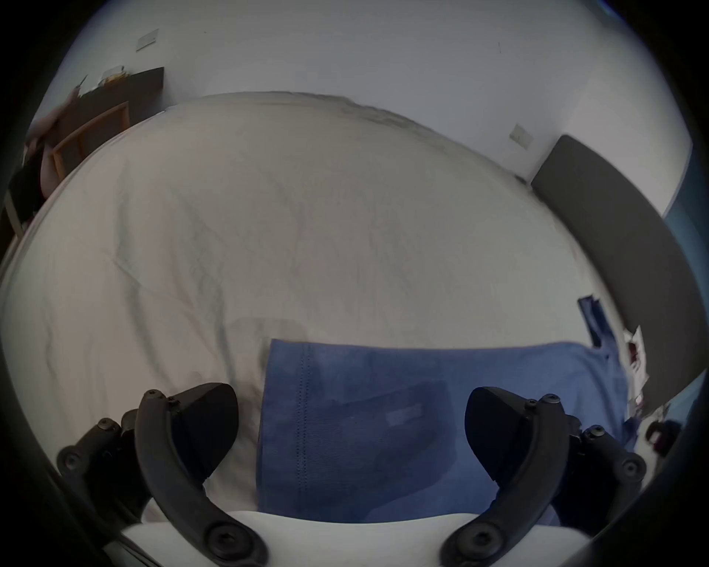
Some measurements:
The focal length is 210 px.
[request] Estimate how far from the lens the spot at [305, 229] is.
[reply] Looks like 14.3 centimeters.
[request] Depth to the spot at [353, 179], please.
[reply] Roughly 21.2 centimeters.
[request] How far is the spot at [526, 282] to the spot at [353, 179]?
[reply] About 24.1 centimeters apart.
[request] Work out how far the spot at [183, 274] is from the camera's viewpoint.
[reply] Roughly 9.6 centimeters from the viewpoint.
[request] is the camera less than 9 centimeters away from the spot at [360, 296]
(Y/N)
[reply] N.
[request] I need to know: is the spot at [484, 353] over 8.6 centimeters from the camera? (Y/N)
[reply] Y.
